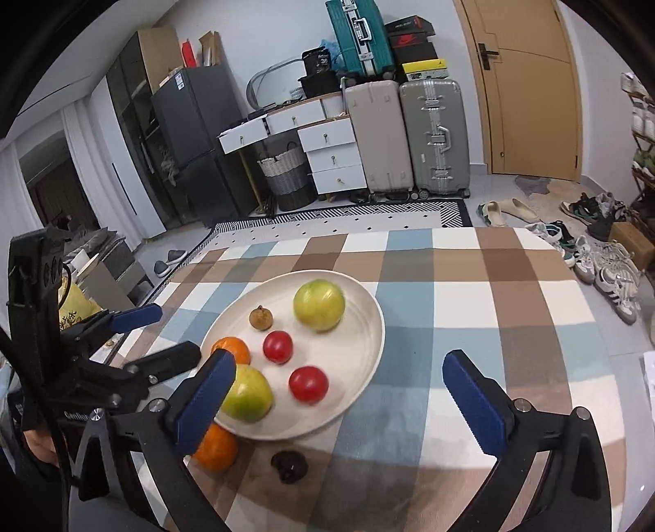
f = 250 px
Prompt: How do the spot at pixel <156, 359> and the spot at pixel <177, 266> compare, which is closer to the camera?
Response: The spot at pixel <156, 359>.

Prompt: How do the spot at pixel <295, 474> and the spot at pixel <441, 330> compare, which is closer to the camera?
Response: The spot at pixel <295, 474>.

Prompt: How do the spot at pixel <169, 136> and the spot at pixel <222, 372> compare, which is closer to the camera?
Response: The spot at pixel <222, 372>.

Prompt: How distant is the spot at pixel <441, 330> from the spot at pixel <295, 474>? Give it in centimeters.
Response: 19.4 cm.

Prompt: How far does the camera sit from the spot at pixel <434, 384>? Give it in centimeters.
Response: 20.1 cm.

